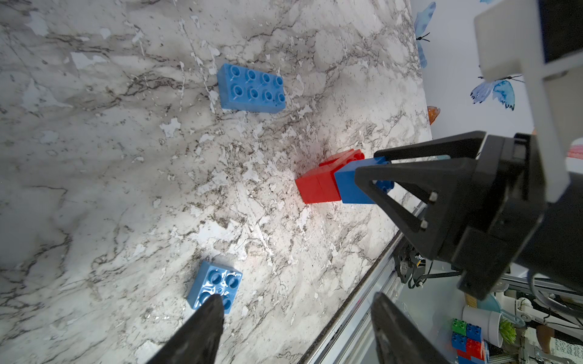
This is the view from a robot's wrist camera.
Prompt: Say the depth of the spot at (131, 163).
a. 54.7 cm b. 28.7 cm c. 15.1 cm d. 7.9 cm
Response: c. 15.1 cm

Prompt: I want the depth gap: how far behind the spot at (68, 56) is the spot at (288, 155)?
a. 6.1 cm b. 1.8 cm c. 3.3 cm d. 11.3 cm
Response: d. 11.3 cm

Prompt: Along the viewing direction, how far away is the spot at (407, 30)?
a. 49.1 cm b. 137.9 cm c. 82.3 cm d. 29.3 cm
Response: a. 49.1 cm

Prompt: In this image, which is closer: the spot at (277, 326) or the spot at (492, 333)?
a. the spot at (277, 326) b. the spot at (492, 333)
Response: a. the spot at (277, 326)

